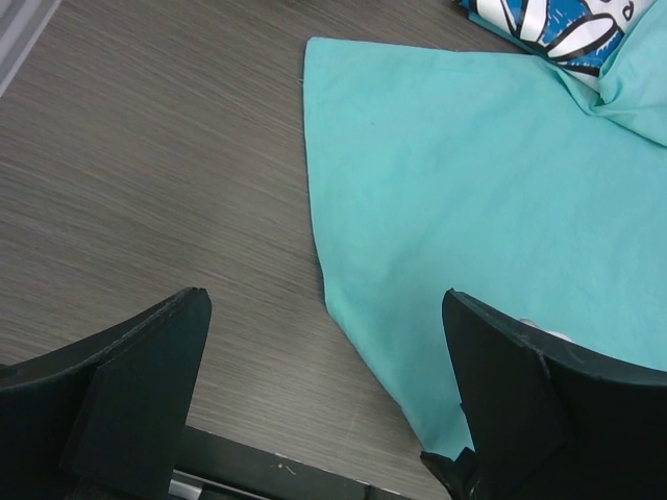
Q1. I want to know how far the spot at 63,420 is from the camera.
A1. 68 millimetres

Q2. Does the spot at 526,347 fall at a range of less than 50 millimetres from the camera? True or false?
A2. false

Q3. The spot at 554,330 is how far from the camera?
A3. 409 millimetres

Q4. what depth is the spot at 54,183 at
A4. 318 millimetres

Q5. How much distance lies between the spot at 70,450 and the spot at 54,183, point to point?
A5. 315 millimetres

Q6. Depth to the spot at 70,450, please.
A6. 70 millimetres

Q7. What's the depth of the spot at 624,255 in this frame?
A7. 441 millimetres

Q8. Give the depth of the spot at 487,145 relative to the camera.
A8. 415 millimetres

